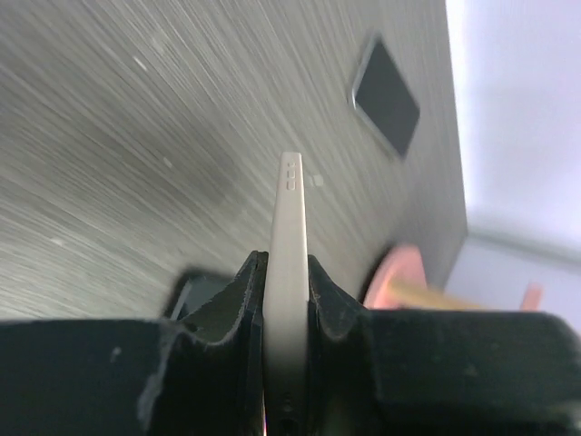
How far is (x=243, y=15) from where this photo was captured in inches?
9.10

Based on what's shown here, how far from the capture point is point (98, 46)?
17.1 cm

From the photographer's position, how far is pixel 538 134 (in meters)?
0.580

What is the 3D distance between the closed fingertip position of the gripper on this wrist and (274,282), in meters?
0.050

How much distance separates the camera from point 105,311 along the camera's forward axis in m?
0.206

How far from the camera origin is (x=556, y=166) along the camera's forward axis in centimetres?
61.4

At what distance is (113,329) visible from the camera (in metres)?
0.033

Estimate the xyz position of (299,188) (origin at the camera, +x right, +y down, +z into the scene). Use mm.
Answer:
(3, -13, 147)

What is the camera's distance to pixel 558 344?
0.108 ft

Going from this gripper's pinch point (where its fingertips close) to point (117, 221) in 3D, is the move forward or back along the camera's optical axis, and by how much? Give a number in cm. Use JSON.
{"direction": "forward", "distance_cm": 4.9}

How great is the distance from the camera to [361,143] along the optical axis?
1.259 feet

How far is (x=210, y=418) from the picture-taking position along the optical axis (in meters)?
0.050

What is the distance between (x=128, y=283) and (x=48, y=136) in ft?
0.304

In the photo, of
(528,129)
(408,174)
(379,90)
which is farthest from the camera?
(528,129)

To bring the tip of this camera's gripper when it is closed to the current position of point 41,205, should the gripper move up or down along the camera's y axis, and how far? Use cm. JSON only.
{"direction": "up", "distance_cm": 2.5}

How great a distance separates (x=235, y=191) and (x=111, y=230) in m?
0.092

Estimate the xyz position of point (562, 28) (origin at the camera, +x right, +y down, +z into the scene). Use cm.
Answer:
(33.7, -23.8, 44.0)

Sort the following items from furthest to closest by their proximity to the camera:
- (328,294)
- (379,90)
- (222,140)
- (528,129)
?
1. (528,129)
2. (379,90)
3. (222,140)
4. (328,294)

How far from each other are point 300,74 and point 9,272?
0.233 meters

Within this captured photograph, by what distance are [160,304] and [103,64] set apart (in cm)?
14.5

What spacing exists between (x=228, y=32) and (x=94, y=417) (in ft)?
0.787

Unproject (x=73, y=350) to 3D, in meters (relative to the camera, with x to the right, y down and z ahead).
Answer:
(-0.020, 0.012, 0.032)

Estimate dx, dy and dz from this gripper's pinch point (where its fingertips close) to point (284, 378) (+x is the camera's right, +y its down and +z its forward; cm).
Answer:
(0.2, 1.7, -6.9)

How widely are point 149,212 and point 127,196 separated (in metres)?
0.017

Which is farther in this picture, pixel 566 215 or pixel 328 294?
pixel 566 215

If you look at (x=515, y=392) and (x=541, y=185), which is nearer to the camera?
(x=515, y=392)
